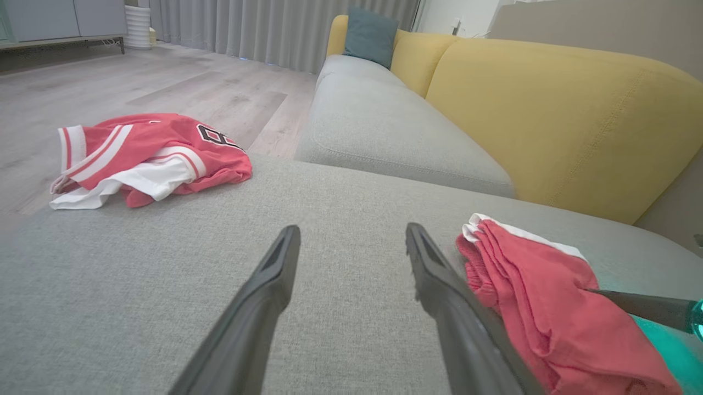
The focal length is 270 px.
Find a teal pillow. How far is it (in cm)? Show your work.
Position in the image: (372, 28)
Endpoints: (347, 30), (393, 44)
Span in pixels = √((393 − 347)² + (44 − 30)²) = 48 px
True span ≈ 44.4 cm
Depth = focal length × true span ÷ span in pixels = 270 × 44.4 ÷ 48 = 249.8 cm
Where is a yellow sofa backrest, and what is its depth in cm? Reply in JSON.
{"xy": [582, 116], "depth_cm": 58.5}
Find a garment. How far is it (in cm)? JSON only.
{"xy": [150, 155], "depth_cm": 30.0}
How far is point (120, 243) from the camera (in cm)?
22.5
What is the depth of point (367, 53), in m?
2.449
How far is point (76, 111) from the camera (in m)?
1.207
